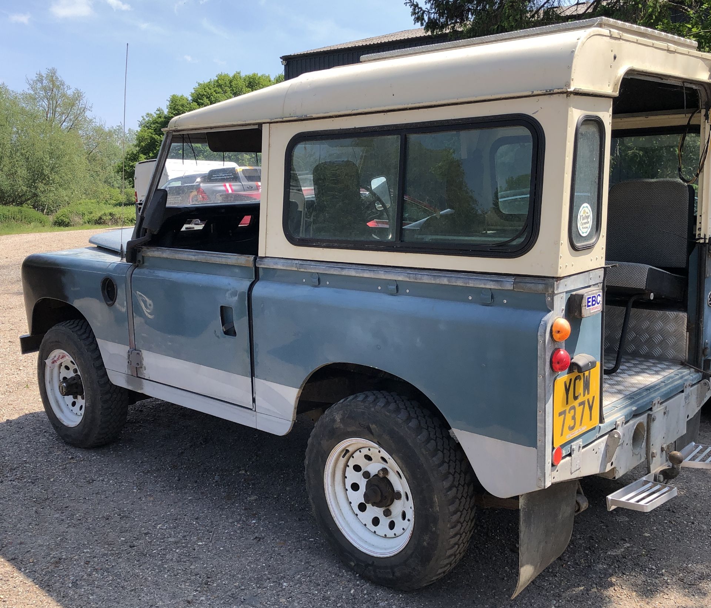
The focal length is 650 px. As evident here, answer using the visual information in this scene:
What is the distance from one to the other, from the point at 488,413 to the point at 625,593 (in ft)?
4.11

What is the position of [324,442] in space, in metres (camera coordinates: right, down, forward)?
(-0.15, 0.67, 3.19)

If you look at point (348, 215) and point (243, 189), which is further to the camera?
point (243, 189)

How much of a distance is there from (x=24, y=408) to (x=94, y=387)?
1.79m

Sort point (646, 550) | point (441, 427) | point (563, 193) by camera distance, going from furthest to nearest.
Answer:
point (646, 550) > point (441, 427) > point (563, 193)

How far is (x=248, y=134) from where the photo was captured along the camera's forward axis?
3.72m

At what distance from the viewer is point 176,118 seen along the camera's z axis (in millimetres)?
3992

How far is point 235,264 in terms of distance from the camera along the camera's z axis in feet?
11.7

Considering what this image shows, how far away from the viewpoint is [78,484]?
14.1 ft

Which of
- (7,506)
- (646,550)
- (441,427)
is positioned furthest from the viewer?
(7,506)

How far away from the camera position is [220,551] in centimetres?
348

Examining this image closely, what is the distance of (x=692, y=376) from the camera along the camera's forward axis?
11.5ft

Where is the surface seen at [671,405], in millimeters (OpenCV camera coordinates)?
(1571, 502, 3254)

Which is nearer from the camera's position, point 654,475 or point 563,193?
point 563,193

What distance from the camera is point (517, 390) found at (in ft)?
8.21

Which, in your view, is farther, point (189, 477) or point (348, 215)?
point (189, 477)

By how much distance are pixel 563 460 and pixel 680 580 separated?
47.2 inches

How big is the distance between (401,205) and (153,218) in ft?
6.18

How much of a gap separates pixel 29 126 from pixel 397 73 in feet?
118

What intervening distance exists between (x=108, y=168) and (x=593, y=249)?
4544 centimetres

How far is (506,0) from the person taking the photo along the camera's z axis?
830cm

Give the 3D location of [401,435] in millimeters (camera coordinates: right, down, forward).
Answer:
(200, 573, 2865)

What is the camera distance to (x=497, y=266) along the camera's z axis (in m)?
2.61
